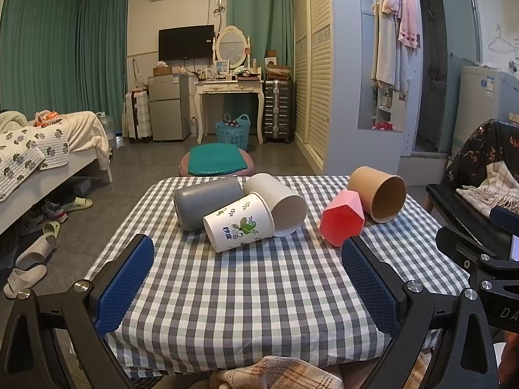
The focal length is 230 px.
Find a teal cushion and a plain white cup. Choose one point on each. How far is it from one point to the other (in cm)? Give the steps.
Teal cushion: pixel (216, 158), depth ≈ 80.5 cm
Plain white cup: pixel (288, 206), depth ≈ 33.4 cm
Difference in the image plane ≈ 19.1 cm
Depth difference = 80.5 - 33.4 = 47.1 cm
Total distance = √(difference in the image plane² + depth difference²) = √(19.1² + 47.1²) = 50.8 cm
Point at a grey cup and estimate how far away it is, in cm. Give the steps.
Pixel: (197, 201)
Edge pixels: (175, 212), (244, 194)
Size in pixels = √((244 - 175)² + (212 - 194)²) = 71 px
Actual size ≈ 10.7 cm
Depth = focal length · actual size / size in pixels = 230 · 10.7 / 71 = 34.7 cm
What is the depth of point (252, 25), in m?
2.513
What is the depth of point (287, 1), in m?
2.345
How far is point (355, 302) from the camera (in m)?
0.216
